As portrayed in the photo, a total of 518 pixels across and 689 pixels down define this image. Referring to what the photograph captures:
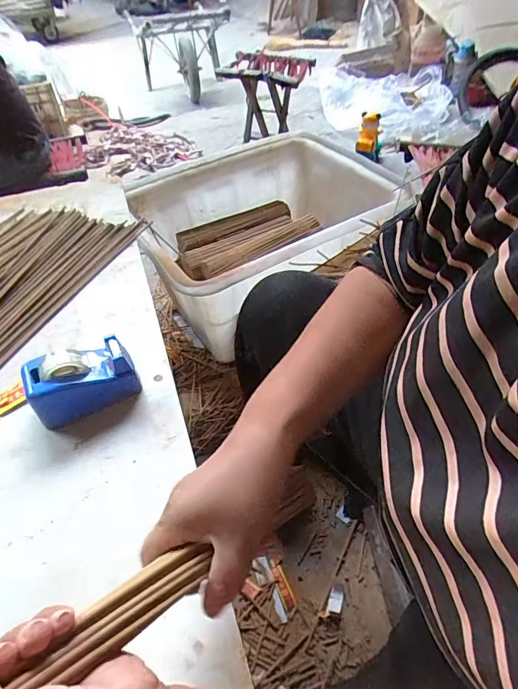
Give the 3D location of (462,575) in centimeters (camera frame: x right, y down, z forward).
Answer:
(9.7, 11.1, 20.4)

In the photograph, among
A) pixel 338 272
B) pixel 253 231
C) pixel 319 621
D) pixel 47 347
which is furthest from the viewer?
pixel 253 231

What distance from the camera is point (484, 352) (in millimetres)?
218

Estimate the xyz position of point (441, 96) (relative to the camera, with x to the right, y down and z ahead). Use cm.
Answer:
(80.2, -109.3, 190.8)

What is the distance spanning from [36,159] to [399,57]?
2074 mm

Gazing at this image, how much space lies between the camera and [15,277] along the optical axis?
549mm

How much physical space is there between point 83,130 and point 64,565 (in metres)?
2.02

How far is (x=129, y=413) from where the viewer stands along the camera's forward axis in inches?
16.85

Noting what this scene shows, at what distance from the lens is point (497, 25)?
200.4 cm

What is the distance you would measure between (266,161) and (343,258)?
39.5 centimetres

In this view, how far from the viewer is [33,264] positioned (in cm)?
56.3

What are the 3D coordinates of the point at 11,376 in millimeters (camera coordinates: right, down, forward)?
(-268, 35, 463)

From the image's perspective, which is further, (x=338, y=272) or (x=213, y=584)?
(x=338, y=272)

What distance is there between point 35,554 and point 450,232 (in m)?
0.39

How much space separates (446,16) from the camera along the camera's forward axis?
2077 millimetres

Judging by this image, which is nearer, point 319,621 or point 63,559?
point 63,559

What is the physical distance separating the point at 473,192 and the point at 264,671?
27.36 inches

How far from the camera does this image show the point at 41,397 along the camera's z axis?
1.278 ft

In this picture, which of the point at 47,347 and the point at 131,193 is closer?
the point at 47,347

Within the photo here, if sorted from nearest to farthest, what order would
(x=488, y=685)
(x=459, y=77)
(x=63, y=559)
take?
(x=488, y=685) → (x=63, y=559) → (x=459, y=77)

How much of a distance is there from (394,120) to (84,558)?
183.8cm

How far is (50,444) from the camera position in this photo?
40.9 centimetres

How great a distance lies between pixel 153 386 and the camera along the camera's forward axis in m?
0.45
